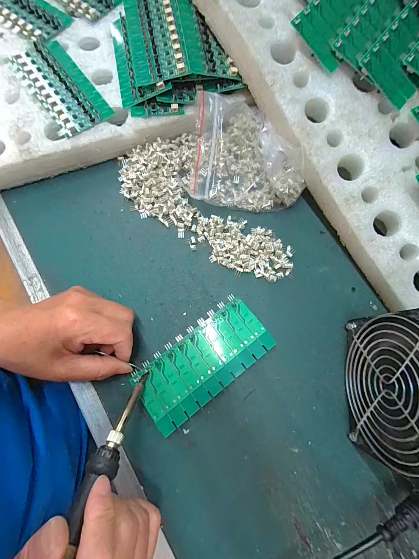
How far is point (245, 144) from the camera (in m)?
0.279
